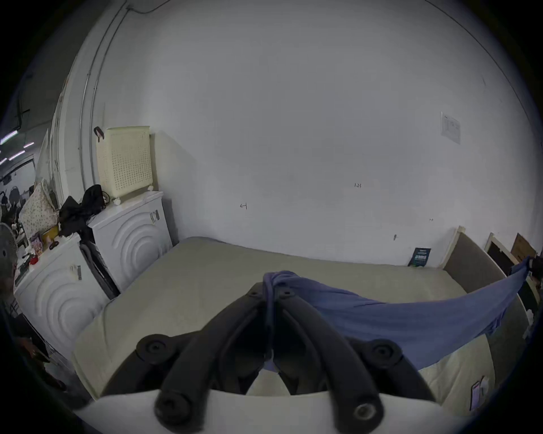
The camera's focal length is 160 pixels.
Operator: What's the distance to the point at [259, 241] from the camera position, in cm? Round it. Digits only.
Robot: 103
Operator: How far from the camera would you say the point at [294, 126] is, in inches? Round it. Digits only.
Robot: 29
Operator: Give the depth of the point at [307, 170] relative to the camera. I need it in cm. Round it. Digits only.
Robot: 80
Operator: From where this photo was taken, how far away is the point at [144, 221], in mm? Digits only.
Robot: 808
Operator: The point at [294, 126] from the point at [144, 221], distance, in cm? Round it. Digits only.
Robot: 105
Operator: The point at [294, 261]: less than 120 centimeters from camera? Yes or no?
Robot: Yes
